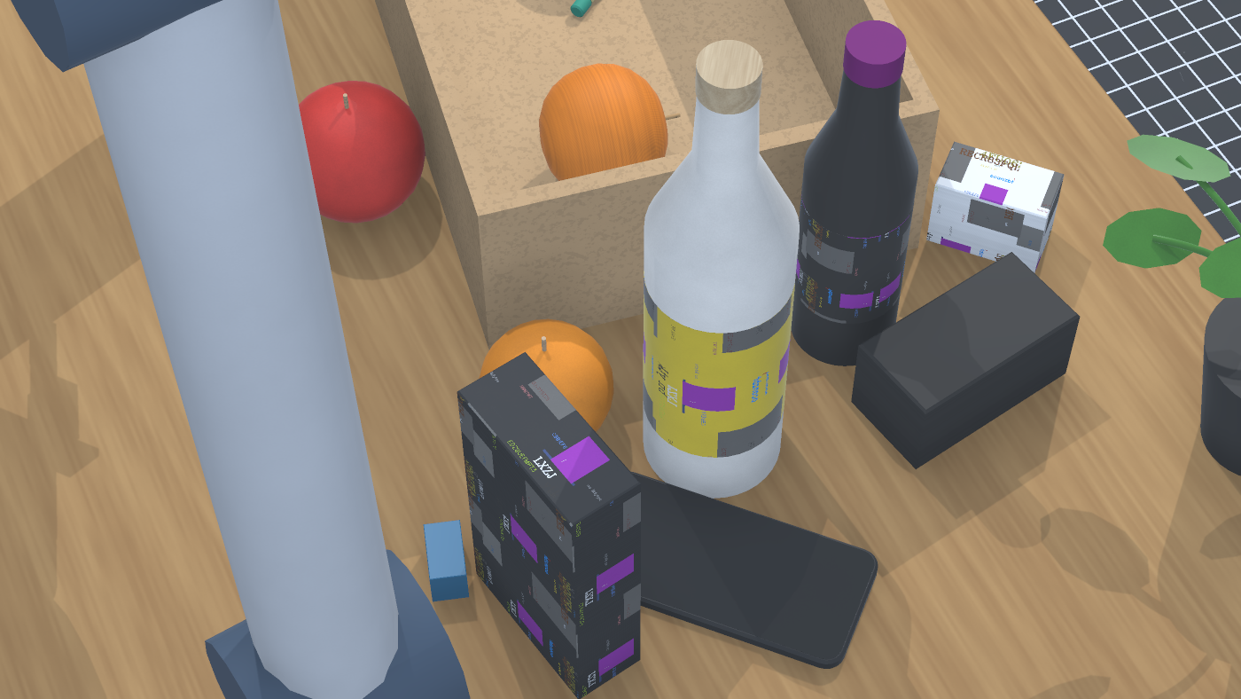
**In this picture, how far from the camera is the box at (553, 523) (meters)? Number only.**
1.08

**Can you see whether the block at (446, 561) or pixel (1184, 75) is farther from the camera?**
pixel (1184, 75)

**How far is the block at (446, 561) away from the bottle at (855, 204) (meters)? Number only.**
0.28

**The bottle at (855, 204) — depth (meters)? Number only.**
1.21

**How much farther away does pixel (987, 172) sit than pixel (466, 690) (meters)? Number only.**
0.25

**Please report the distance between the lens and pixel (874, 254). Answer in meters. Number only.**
1.24

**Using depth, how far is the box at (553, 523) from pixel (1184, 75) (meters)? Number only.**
1.39

